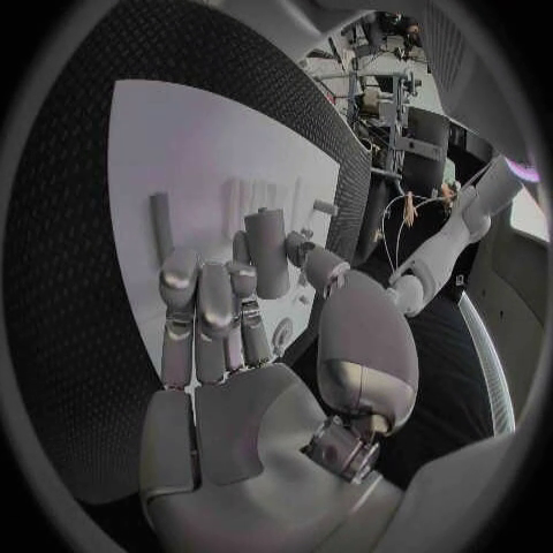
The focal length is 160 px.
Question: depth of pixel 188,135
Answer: 10 centimetres

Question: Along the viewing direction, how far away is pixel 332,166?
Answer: 28 centimetres

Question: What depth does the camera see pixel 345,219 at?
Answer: 43 centimetres

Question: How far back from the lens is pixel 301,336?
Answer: 48 centimetres

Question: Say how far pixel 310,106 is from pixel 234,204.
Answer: 19 centimetres

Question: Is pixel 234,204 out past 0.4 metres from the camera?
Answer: no

